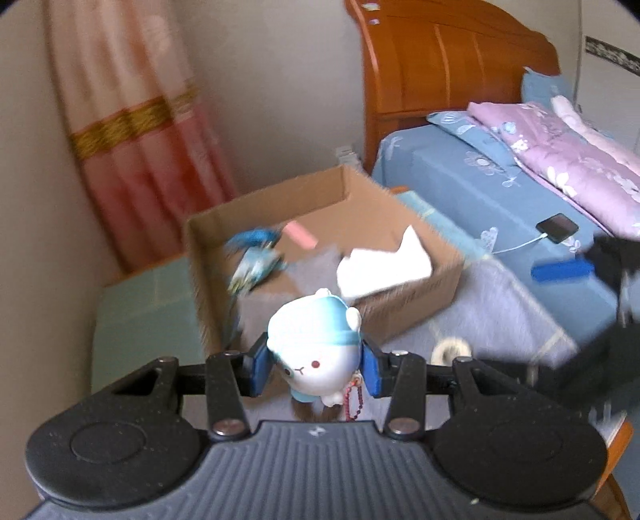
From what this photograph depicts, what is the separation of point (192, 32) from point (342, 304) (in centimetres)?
102.3

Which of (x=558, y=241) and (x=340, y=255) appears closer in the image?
(x=340, y=255)

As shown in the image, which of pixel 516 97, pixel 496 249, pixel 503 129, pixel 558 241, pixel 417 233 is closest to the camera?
pixel 417 233

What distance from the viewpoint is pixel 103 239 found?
53.4 centimetres

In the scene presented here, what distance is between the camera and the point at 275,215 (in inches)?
16.91

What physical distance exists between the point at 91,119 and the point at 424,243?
0.65 metres

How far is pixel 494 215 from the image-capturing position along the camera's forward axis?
2.192 feet

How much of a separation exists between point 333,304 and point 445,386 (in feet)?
0.20

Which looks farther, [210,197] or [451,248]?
[210,197]

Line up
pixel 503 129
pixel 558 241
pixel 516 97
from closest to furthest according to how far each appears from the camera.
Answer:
pixel 558 241 < pixel 503 129 < pixel 516 97

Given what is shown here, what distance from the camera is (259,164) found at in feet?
3.53

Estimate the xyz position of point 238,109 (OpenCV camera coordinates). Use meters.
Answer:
(-0.277, -0.560, 0.906)

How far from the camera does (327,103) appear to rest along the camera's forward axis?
1031mm

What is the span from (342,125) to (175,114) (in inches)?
30.33

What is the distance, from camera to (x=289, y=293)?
1.080 ft

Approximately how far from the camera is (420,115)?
100.5 centimetres

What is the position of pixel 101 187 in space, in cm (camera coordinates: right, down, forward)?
(-46.3, -17.6, 49.6)

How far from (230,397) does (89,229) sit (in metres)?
0.60

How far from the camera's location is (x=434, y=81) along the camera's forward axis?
0.94 m

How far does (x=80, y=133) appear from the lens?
41.3cm

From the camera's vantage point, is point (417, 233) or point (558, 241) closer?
point (417, 233)

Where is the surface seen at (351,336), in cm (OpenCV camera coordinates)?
(1.4, 2.8, 12.3)

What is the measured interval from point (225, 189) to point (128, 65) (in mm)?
469
